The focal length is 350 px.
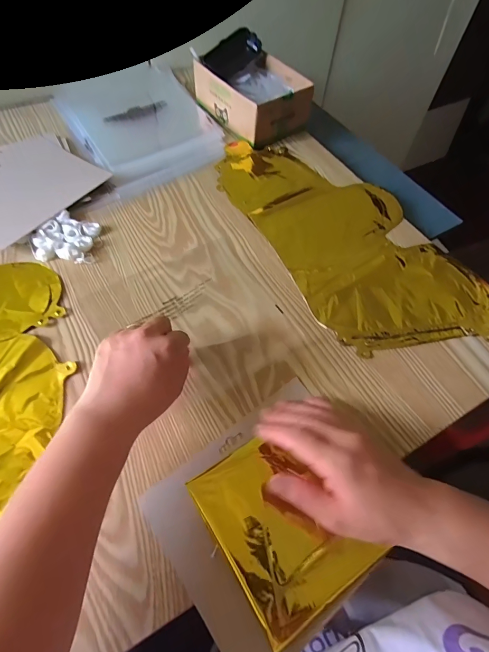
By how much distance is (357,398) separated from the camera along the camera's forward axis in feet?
1.197

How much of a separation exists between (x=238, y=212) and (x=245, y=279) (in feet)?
0.414

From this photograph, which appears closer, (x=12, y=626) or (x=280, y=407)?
(x=12, y=626)

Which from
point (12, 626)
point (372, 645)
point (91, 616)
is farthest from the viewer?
point (91, 616)

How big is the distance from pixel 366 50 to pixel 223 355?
1.349 meters

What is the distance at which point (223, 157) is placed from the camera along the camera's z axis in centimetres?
57.2

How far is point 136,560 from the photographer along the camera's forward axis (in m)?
0.286

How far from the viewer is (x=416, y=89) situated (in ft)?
3.938

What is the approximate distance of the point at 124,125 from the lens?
60.8cm

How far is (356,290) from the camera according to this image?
0.430 metres

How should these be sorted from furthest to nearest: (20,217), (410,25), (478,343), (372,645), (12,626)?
(410,25) > (20,217) > (478,343) > (372,645) > (12,626)

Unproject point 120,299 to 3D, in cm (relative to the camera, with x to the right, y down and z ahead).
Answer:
(-15.3, -3.3, 42.5)

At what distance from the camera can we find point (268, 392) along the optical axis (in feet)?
1.200

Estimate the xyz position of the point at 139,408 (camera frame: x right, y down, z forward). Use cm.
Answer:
(-8.4, 6.6, 27.4)

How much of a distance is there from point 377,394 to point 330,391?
51 mm

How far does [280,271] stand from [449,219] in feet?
1.034

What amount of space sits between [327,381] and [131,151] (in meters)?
0.498

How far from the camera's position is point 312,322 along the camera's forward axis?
0.410 metres

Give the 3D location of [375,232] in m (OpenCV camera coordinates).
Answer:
(0.188, -0.134, 0.497)

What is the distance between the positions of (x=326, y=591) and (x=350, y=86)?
1.561m

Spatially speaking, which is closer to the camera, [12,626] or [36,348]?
[12,626]

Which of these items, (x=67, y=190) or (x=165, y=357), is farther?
(x=67, y=190)

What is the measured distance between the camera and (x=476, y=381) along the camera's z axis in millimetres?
379
